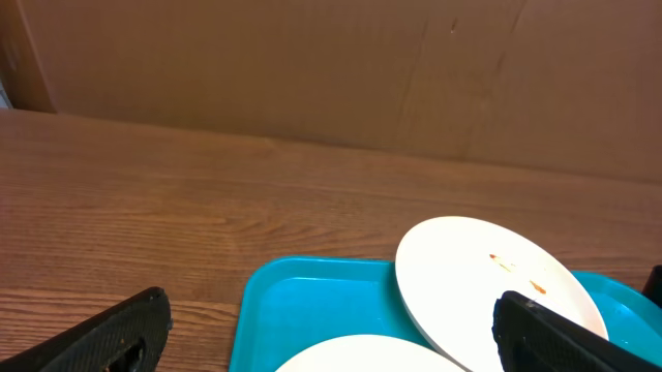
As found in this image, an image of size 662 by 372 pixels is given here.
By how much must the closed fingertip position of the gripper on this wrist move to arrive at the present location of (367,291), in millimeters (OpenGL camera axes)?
(35, -68, -228)

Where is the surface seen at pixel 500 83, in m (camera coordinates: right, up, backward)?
(0.289, 0.179, -0.576)

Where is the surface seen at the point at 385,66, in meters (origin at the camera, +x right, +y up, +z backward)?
(0.087, 0.200, -0.556)

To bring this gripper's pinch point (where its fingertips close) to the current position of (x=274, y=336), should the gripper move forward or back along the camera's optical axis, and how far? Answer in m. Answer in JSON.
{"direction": "forward", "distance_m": 0.173}

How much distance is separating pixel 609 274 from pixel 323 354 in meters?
0.386

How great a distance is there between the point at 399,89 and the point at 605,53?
1.136 feet

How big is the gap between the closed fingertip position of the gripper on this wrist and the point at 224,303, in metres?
0.228

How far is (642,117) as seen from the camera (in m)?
0.621

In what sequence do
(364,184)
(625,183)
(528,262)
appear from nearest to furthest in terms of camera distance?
(528,262) < (364,184) < (625,183)

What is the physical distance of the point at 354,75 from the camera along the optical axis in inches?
22.21

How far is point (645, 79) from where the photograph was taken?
581 millimetres

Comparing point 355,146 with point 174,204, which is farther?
point 355,146

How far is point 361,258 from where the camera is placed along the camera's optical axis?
0.368m

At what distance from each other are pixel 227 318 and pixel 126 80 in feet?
1.623

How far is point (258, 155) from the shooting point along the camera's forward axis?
545 mm

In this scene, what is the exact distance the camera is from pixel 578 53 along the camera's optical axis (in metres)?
0.554

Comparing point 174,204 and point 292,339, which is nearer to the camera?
point 292,339

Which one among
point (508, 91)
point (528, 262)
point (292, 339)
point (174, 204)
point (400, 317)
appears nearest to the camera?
point (292, 339)

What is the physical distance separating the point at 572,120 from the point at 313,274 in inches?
23.08

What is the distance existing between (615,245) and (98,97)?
85.7 centimetres

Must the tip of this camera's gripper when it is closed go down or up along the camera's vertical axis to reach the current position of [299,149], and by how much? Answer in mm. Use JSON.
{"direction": "up", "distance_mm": 99}

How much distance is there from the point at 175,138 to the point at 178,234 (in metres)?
0.254

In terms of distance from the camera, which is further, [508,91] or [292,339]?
[508,91]

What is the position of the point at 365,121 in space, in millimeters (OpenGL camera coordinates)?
(59, 118, -607)

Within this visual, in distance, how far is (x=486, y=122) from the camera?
61.4 centimetres

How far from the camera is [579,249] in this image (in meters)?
0.445

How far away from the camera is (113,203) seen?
0.388m
